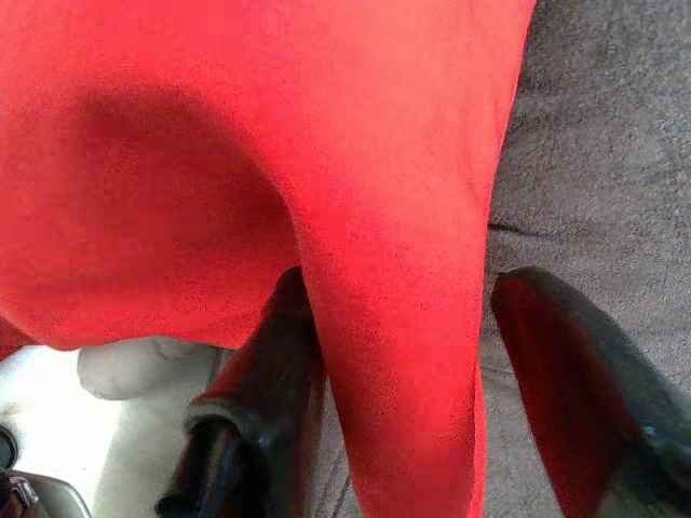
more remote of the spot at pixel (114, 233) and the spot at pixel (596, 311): spot at pixel (114, 233)
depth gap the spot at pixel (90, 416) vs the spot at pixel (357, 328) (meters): 0.438
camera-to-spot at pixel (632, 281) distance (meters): 0.115
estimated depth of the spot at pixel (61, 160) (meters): 0.087
